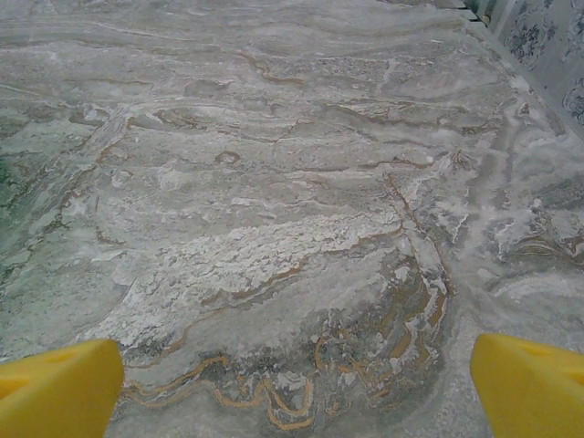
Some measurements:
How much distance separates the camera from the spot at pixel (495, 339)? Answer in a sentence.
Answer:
The estimated depth of the spot at pixel (495, 339) from the camera is 8.5 centimetres.
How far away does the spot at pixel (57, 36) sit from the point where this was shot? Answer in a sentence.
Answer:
From the viewpoint of this photo, the spot at pixel (57, 36) is 30.2 centimetres away.
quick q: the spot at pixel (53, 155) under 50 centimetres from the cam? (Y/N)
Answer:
Y
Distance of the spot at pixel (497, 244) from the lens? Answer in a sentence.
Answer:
The picture puts the spot at pixel (497, 244) at a depth of 18.2 centimetres.
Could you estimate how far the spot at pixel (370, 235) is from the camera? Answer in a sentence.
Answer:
From the lens, the spot at pixel (370, 235) is about 18.4 centimetres away.
